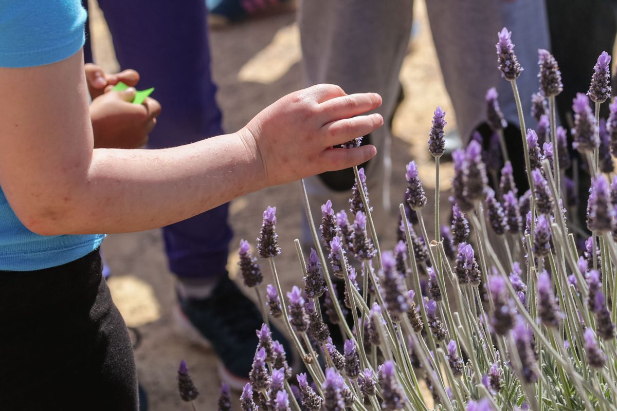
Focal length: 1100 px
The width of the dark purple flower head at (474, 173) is 17 millimeters.
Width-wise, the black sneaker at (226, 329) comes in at 94 millimeters.
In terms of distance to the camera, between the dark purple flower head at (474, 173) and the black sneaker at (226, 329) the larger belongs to the black sneaker.
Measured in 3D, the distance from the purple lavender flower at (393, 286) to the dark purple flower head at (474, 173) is 101 millimeters.
